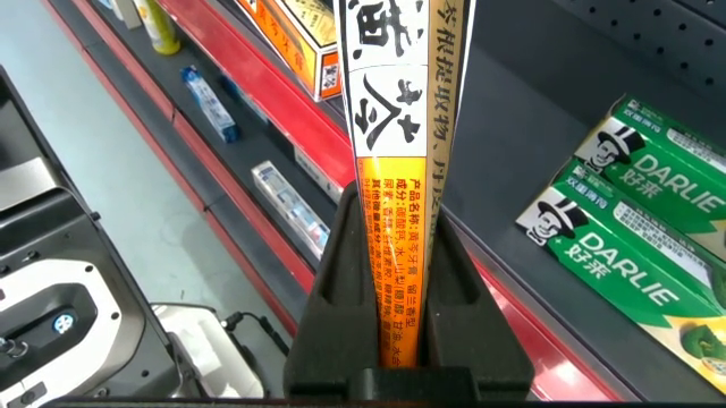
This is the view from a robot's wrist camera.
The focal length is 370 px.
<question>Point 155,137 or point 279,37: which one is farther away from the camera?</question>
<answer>point 155,137</answer>
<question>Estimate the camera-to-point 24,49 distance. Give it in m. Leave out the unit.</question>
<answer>1.483</answer>
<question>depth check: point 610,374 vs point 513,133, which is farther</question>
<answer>point 513,133</answer>
